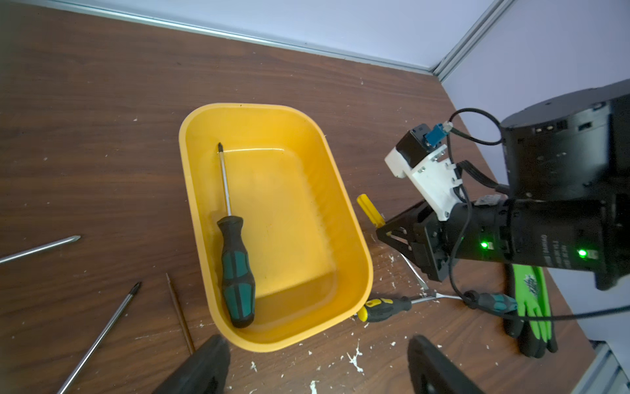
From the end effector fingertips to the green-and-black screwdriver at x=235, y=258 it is 6.0 in.
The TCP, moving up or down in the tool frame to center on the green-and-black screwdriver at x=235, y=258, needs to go 2.1 in down.
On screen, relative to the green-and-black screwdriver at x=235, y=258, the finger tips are lower.
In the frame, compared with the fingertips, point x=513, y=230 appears higher.
